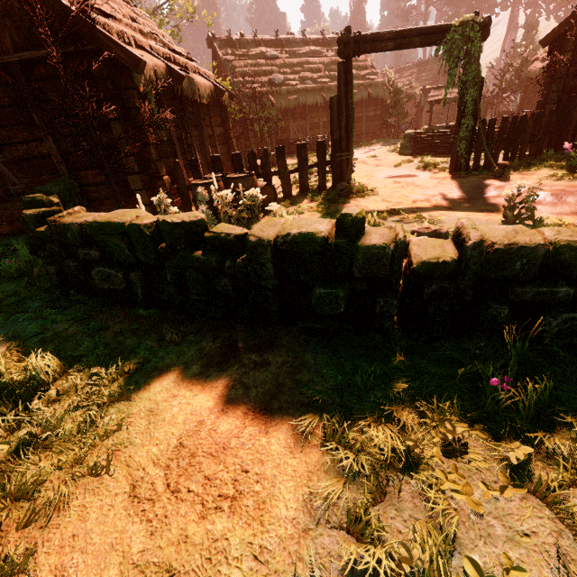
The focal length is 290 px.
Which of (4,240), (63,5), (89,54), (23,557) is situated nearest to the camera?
(23,557)

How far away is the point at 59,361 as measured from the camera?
278 centimetres

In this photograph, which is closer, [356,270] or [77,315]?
[356,270]

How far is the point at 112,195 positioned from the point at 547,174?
34.4 ft

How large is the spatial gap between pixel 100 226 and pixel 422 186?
27.0 feet

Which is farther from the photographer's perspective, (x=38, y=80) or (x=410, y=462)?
(x=38, y=80)

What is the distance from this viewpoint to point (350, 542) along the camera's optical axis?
4.66ft

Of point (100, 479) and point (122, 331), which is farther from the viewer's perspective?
point (122, 331)

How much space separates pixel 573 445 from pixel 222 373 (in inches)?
93.7

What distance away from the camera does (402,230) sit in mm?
2275

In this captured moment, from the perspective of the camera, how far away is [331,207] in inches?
274

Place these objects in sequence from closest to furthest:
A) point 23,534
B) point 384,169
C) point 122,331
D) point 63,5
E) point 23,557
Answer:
point 23,557 → point 23,534 → point 122,331 → point 63,5 → point 384,169

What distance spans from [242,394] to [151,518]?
2.96ft

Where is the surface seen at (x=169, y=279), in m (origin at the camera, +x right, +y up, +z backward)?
(-1.30, 0.10, -3.17)

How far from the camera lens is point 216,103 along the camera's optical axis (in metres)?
12.5

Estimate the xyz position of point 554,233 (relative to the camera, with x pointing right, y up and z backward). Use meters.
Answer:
(1.96, 0.40, -2.13)

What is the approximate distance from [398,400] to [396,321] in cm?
93

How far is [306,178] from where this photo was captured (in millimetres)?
8414

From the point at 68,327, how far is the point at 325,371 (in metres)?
3.07

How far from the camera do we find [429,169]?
384 inches

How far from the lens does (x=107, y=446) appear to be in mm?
2059

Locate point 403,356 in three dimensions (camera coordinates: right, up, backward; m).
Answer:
(0.95, -0.56, -2.38)

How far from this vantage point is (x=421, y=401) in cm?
205
